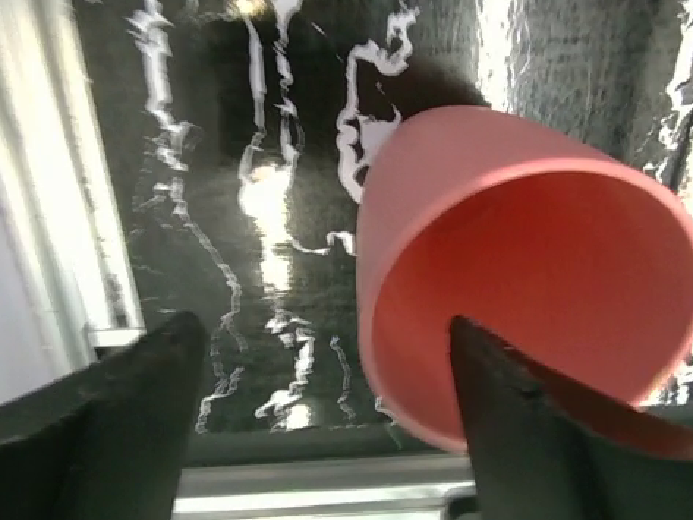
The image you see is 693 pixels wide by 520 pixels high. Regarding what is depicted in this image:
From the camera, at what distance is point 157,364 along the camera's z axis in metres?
0.11

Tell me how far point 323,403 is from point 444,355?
11.8 centimetres

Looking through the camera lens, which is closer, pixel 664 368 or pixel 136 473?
pixel 136 473

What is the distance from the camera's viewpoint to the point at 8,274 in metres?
0.23

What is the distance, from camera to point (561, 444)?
0.08m

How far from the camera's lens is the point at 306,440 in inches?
11.32

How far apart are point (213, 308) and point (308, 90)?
101mm

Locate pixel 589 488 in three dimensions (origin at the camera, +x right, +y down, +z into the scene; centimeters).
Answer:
(3.1, 2.9, 7.2)

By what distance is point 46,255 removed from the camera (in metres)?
0.23

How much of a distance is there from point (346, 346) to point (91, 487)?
0.18 meters

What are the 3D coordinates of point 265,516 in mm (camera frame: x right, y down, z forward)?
(-43, 136, 303)

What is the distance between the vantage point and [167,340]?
122mm

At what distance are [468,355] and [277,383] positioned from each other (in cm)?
14.9

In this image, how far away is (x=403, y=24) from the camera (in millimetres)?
197

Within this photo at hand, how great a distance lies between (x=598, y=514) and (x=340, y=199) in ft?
0.55

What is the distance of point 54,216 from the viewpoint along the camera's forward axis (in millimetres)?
223

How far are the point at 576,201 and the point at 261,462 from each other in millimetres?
207

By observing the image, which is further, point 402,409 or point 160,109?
point 160,109

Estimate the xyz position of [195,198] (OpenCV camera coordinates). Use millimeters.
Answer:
(-59, -24, 222)

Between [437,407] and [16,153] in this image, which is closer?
[437,407]

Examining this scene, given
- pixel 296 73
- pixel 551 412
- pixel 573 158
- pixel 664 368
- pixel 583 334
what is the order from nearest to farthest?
pixel 551 412
pixel 573 158
pixel 664 368
pixel 583 334
pixel 296 73

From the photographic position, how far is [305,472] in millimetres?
298

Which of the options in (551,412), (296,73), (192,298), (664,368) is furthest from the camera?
(192,298)
